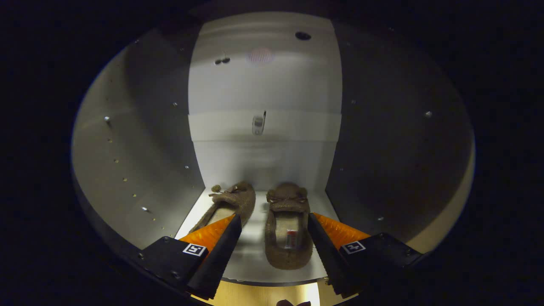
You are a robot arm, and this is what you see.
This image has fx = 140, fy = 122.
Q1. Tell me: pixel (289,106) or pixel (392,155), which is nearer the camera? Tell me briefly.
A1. Pretty sure it's pixel (392,155).

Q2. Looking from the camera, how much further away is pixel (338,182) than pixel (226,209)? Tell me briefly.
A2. Estimated 1.5 inches.

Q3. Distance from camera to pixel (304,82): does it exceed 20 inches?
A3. No.

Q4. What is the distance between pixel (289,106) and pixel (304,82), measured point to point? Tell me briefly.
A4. They're about 2.6 inches apart.

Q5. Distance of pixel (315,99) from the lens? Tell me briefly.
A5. 9.8 inches from the camera.

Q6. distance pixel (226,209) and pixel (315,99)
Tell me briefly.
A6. I'd say 12.1 inches.

